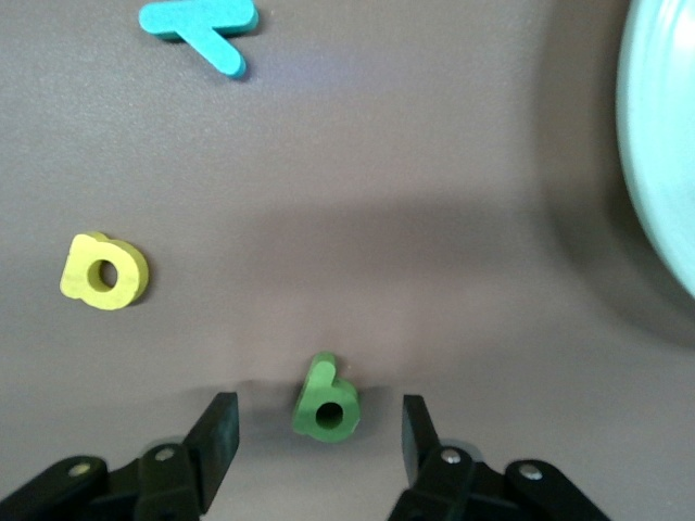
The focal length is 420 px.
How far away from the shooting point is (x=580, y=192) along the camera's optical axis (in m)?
0.150

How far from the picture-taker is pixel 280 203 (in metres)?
0.148

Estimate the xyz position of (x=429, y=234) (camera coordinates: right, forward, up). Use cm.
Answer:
(2.9, 15.3, 1.0)

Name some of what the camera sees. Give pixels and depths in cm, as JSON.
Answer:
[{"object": "green plate", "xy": [661, 164], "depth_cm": 13.7}]

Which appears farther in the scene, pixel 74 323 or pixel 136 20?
pixel 74 323

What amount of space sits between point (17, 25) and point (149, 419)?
0.143 m

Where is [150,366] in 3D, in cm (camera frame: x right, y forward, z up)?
(-7.6, 16.0, -4.0)

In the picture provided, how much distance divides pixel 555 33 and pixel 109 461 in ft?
0.756

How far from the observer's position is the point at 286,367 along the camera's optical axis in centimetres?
16.2

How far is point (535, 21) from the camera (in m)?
0.138

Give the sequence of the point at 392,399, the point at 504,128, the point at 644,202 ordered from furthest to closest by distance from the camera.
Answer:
the point at 392,399 → the point at 504,128 → the point at 644,202

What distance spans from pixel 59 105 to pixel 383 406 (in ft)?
0.518

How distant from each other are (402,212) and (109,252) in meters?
0.102

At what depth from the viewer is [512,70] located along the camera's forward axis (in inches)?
5.55

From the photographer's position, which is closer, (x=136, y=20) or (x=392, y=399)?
(x=136, y=20)

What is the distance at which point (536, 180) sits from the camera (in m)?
0.149

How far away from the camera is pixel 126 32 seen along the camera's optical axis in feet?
0.440

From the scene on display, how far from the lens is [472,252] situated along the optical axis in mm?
155
